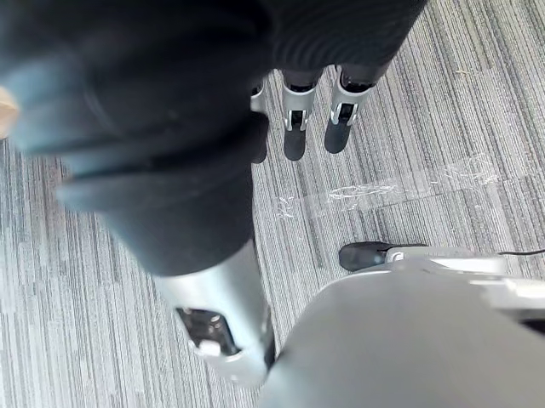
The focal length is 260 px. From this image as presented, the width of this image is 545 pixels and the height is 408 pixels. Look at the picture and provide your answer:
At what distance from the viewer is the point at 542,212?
0.520 metres

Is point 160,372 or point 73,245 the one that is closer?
point 160,372

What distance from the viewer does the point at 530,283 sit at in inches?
6.15

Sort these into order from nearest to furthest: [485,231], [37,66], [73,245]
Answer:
[37,66] → [485,231] → [73,245]

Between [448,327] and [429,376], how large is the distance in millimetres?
35

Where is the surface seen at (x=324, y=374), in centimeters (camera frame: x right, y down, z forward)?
(1.8, 4.8, 7.7)

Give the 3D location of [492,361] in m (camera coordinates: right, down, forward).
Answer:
(0.067, 0.043, 0.074)

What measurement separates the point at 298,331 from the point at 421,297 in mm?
58

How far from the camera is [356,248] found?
22.09 inches

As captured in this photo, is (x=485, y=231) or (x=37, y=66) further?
(x=485, y=231)

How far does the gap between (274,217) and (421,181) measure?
1.114 feet

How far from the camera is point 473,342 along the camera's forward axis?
85mm

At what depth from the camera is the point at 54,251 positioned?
88.7cm

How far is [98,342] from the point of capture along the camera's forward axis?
31.35 inches

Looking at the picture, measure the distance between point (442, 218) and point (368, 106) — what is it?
304 millimetres

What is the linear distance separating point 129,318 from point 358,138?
809 mm

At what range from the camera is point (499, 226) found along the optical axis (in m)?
0.535

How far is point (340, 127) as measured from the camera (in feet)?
0.566

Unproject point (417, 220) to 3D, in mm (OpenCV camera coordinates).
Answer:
(337, 14, 565)

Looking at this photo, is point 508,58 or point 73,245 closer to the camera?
point 508,58

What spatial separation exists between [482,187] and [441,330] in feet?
2.019

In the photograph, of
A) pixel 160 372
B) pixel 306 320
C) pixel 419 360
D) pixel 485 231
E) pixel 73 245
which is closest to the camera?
pixel 419 360

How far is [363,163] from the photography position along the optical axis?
60.0cm
